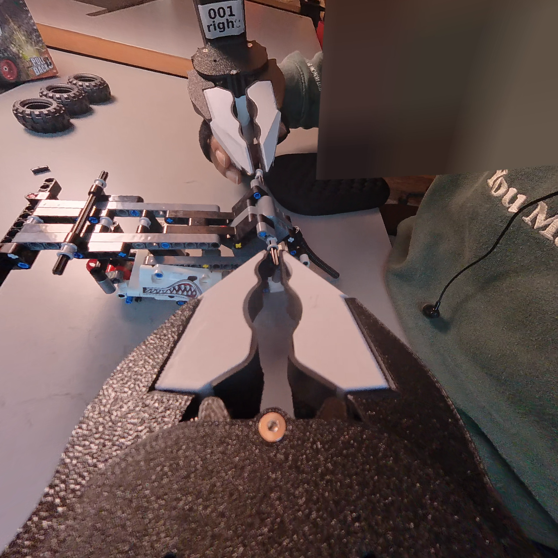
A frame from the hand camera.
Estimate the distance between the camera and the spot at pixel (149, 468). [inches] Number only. 1.8
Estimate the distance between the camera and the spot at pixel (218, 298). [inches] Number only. 3.8
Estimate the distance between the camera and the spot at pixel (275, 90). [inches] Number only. 8.6
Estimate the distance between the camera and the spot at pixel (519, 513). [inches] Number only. 6.3
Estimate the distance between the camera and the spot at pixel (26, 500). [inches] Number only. 4.9
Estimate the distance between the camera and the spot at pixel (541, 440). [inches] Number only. 5.8
